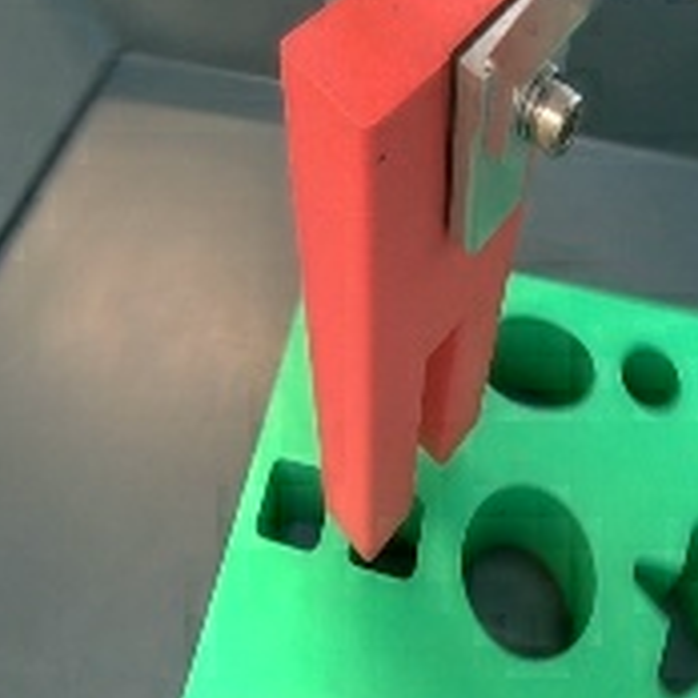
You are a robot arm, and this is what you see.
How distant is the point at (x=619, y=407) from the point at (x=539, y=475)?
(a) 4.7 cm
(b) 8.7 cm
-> (a) 4.7 cm
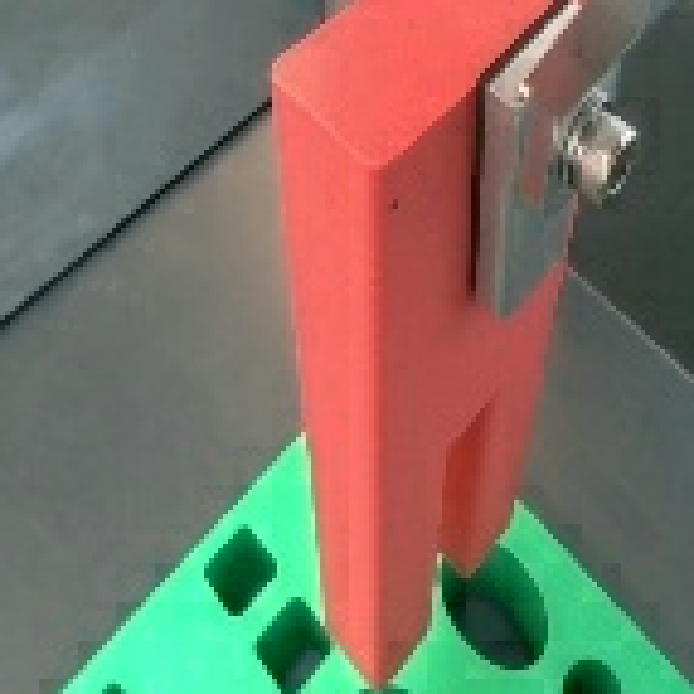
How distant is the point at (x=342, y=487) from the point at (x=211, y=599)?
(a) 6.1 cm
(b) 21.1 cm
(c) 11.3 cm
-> (b) 21.1 cm
